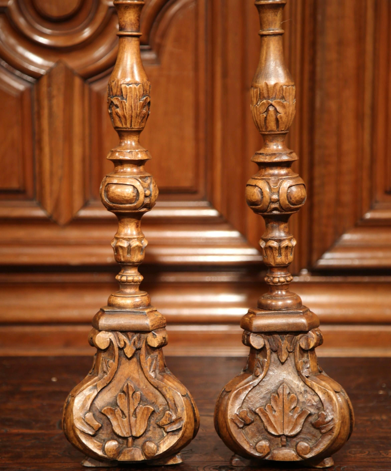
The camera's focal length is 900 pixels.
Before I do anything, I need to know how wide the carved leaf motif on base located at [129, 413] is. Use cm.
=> roughly 5.6 cm
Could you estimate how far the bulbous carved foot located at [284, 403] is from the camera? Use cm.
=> roughly 101.6 cm
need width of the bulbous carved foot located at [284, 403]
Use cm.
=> roughly 16.1 cm
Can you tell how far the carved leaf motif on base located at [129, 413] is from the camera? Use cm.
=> roughly 101.6 cm
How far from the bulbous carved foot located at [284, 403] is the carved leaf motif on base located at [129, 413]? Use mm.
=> roughly 175 mm
